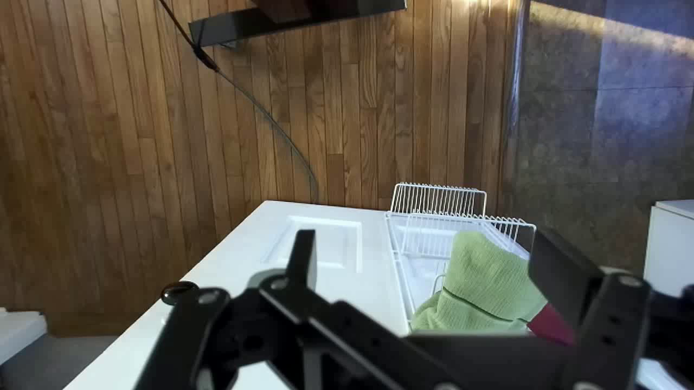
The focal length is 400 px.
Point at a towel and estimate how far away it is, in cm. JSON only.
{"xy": [488, 301], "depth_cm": 48.3}
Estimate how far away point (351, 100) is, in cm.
125.6
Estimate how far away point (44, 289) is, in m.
1.495
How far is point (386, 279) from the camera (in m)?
0.794
